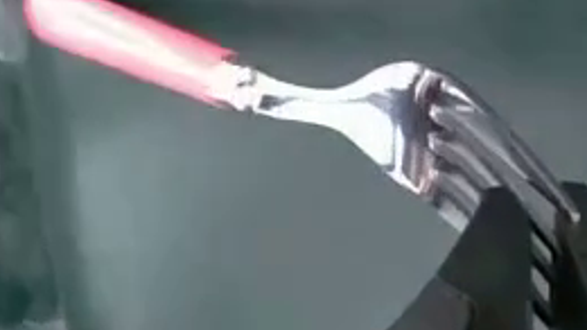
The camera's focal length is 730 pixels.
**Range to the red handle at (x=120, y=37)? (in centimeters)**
19.8 centimeters

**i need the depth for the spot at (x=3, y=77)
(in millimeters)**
250 millimeters

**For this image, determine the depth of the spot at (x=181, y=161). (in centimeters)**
22.6 centimeters

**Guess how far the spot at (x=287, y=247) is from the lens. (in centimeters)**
21.7 centimeters

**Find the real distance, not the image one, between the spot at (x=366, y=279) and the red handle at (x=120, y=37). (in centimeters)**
9.2 centimeters

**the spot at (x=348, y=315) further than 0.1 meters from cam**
yes

